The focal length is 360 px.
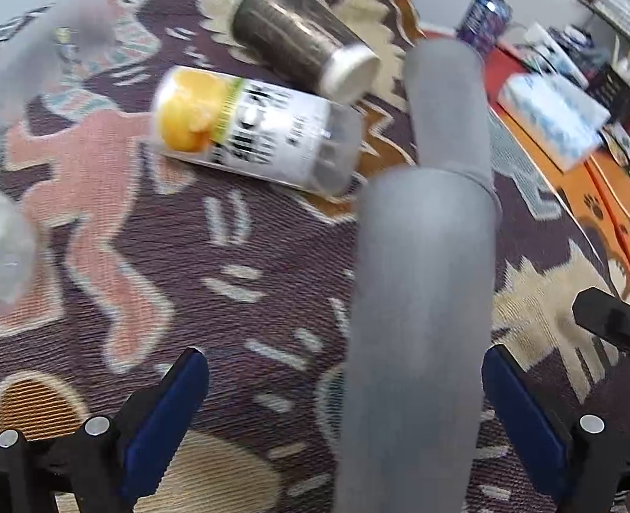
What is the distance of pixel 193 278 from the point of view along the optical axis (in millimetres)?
202

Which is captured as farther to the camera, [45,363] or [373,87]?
[373,87]

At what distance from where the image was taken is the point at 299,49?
0.893 feet

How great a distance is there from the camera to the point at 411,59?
0.30 m

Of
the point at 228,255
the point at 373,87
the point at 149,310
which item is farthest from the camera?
the point at 373,87

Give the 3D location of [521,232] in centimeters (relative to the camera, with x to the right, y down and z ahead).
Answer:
(18.5, -2.1, 28.9)

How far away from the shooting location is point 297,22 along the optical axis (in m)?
0.27

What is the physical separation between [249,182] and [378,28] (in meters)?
0.35

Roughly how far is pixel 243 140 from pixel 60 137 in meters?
0.17

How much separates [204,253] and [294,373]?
8.7 centimetres

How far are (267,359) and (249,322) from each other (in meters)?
0.02

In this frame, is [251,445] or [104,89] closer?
[251,445]

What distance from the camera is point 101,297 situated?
7.13 inches

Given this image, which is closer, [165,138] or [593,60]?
[165,138]

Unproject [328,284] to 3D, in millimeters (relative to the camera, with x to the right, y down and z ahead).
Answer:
(8, 17, 221)

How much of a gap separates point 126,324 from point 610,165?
0.70 metres

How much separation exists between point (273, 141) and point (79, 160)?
0.15 metres

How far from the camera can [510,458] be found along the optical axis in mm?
185

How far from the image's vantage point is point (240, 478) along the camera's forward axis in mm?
154

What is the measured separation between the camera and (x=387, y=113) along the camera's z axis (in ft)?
1.07

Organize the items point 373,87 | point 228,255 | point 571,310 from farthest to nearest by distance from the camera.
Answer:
point 373,87, point 571,310, point 228,255

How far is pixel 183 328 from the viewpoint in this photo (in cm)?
18.6

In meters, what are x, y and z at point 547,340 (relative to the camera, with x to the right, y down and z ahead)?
(0.180, 0.067, 0.236)
